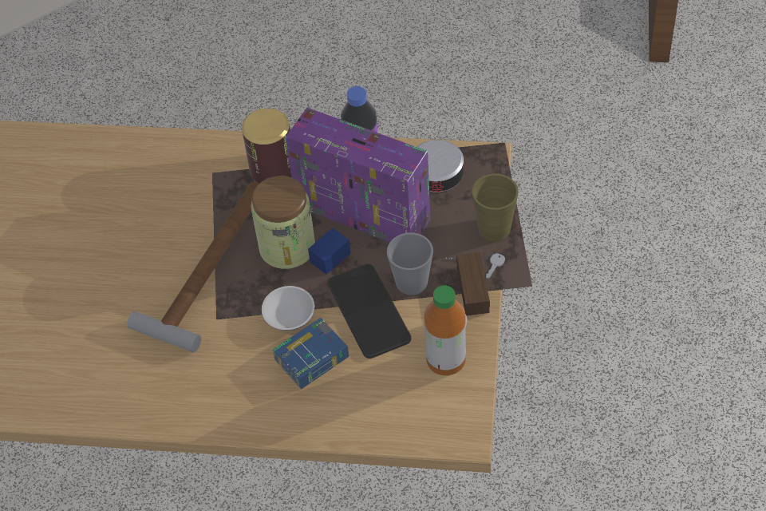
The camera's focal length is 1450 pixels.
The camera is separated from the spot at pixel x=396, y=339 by 2.11 metres.
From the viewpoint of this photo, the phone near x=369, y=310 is 2.14 metres away.
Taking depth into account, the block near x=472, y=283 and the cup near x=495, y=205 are 0.15 metres apart.
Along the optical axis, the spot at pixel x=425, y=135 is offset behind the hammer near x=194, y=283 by 1.29 metres.
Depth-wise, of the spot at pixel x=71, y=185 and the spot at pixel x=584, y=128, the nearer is the spot at pixel x=71, y=185.
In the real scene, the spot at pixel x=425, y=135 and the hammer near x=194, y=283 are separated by 1.38 metres, point to point.
